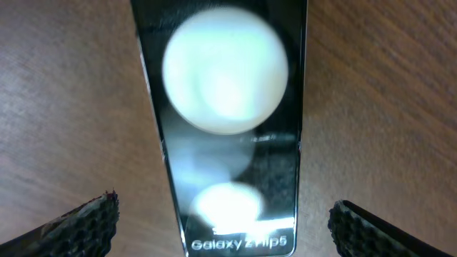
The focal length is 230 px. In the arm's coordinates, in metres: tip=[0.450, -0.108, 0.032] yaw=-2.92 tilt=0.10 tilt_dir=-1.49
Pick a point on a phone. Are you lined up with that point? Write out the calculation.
Phone: pixel (232, 155)
Where the gripper would land: (226, 170)
Gap right in the picture ≈ 0.004 m
Gap up in the picture ≈ 0.009 m
Picture right, in the arm's axes = (cos(yaw), sin(yaw)) = (cos(-2.92), sin(-2.92)) = (-0.976, -0.220)
Picture up, in the arm's axes = (-sin(yaw), cos(yaw)) = (0.220, -0.976)
Move = gap right × picture right + gap up × picture up = 0.004 × (-0.976, -0.220) + 0.009 × (0.220, -0.976) = (-0.002, -0.010) m
Target = tip + move = (0.450, -0.108) + (-0.002, -0.010) = (0.448, -0.118) m
Distance to move = √((-0.002)² + (-0.010)²) = 0.010 m
Lined up (within 0.02 m)? 0.010 < 0.02, so yes
